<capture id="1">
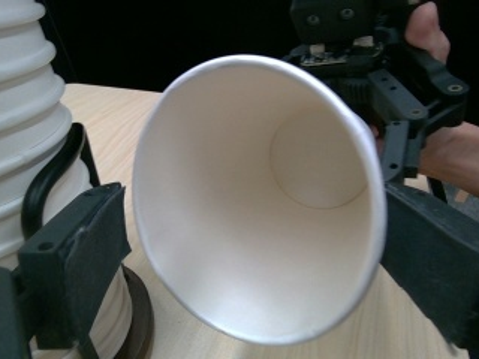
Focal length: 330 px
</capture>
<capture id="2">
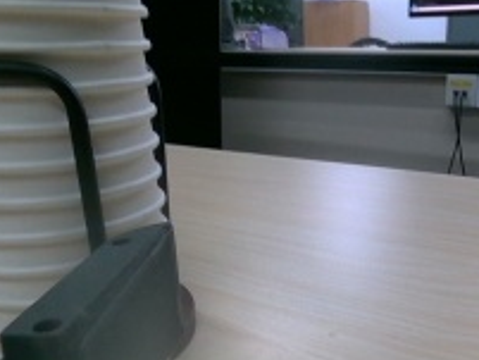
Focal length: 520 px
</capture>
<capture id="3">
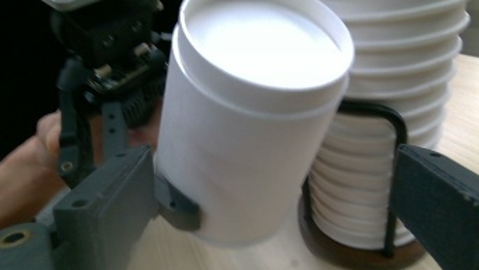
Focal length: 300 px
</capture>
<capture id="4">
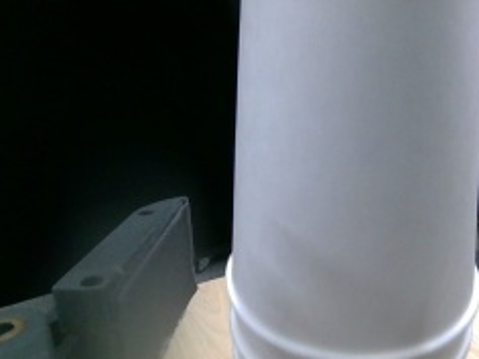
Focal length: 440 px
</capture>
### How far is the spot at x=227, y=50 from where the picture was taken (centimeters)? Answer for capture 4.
approximately 130.5 centimeters

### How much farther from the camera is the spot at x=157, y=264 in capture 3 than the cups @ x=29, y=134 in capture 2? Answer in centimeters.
5.7 centimeters

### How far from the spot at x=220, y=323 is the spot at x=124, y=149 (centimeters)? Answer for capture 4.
approximately 89.1 centimeters

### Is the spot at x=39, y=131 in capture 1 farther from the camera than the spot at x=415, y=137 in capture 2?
no

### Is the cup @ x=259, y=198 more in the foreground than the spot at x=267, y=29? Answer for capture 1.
yes

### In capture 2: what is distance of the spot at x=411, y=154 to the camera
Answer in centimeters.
approximately 151.3 centimeters

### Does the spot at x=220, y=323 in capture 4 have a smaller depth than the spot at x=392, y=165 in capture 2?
yes

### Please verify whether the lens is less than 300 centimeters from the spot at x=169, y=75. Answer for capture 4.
yes

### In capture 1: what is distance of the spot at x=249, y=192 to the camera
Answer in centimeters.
approximately 13.4 centimeters

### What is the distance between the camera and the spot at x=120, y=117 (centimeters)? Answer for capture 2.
approximately 21.5 centimeters

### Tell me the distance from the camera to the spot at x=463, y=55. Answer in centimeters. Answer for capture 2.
approximately 129.5 centimeters

